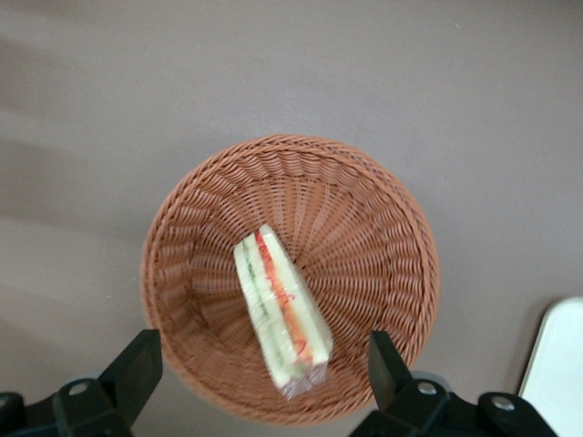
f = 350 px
1. I'm trying to figure out where the sandwich is compared to the tips of the gripper fingers. Can you give me x, y, z in centimetres? The axes follow the camera: x right, y down, z forward.
(0.0, 2.9, 13.8)
